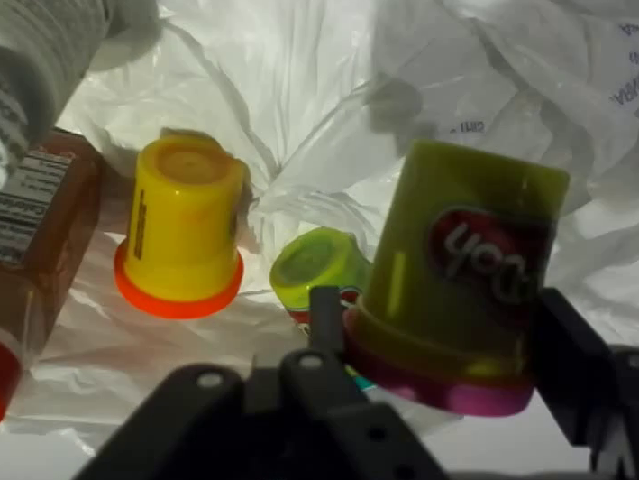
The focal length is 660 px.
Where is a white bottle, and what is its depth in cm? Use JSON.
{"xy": [5, 6], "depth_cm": 16.5}
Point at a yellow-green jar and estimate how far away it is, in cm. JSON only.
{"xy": [466, 260], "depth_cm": 14.1}
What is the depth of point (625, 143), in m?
0.209
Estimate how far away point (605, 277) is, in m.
0.210
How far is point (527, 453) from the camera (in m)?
0.413
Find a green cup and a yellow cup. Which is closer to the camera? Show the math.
Green cup: at (316, 264), depth: about 26.0 cm
Yellow cup: at (186, 225), depth: about 23.3 cm
Compare the depths: 23.3 < 26.0
Closer to the camera: yellow cup
